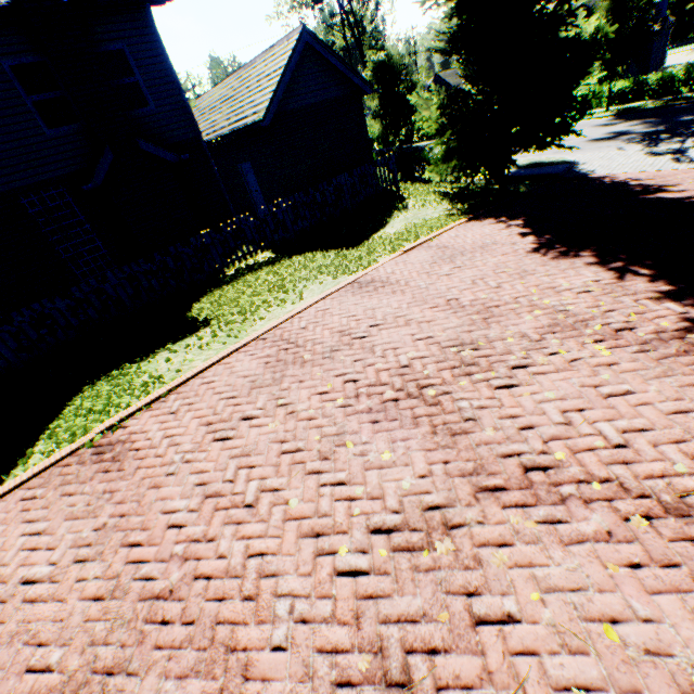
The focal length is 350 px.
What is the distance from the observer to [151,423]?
5.30 meters

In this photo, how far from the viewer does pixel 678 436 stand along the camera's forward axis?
3145 millimetres

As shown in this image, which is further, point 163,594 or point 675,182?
point 675,182

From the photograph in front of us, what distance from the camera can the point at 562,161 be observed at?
15.8 m

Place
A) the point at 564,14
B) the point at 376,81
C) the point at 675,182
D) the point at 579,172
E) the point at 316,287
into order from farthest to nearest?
the point at 376,81, the point at 579,172, the point at 564,14, the point at 675,182, the point at 316,287

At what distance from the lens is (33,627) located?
3.14 metres

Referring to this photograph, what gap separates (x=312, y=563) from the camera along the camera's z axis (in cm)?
300

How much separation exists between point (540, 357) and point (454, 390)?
4.01 feet

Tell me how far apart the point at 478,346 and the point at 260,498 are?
11.3 feet

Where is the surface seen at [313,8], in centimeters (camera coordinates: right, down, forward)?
(-335, -3430, 3512)

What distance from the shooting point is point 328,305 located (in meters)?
7.31

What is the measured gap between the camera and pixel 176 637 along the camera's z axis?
2785mm

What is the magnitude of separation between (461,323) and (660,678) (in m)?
4.21

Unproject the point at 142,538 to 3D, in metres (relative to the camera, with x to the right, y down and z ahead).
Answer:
(-2.14, 2.00, 3.63)

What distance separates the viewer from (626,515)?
2.71 m

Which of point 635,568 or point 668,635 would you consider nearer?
point 668,635

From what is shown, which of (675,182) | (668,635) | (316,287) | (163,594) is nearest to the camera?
(668,635)

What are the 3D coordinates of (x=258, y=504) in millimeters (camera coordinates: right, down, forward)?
(-922, 1646, 3621)

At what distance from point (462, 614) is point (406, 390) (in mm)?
2436

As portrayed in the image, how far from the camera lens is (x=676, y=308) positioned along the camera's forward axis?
464cm

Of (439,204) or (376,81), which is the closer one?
(439,204)

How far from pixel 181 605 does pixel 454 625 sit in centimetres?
226

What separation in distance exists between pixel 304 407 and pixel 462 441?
2.11 metres
